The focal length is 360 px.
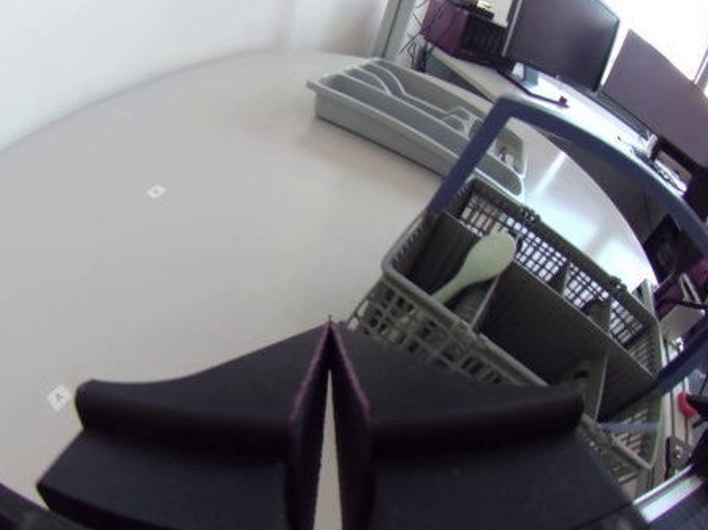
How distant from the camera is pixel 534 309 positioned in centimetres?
24.8

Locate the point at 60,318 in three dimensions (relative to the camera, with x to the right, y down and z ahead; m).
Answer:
(-0.232, 0.049, 0.215)

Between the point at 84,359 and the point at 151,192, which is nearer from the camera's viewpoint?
the point at 84,359

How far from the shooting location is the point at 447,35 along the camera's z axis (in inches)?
44.26

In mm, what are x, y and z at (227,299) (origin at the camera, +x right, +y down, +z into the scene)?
(-102, 29, 279)

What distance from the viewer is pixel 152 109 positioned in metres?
0.43

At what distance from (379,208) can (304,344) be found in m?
0.34

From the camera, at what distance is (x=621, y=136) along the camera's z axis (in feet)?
4.44

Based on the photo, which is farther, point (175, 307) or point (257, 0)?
point (257, 0)

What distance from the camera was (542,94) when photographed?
1194 mm

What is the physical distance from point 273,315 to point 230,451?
0.25 meters

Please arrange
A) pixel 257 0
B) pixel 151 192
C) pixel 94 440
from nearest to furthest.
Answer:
pixel 94 440
pixel 151 192
pixel 257 0

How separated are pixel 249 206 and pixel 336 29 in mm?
933

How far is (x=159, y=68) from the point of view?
50.8 cm

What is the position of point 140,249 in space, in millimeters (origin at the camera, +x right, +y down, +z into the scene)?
(-192, -11, 283)

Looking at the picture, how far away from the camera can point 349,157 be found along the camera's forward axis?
46.7 centimetres

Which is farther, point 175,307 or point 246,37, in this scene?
point 246,37

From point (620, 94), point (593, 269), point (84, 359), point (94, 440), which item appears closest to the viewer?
point (94, 440)

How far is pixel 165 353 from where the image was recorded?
233 mm

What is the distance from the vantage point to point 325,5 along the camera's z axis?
0.84m

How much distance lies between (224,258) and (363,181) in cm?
20.9

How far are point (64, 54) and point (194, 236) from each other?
1.238ft

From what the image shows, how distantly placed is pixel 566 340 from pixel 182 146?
1.502 feet
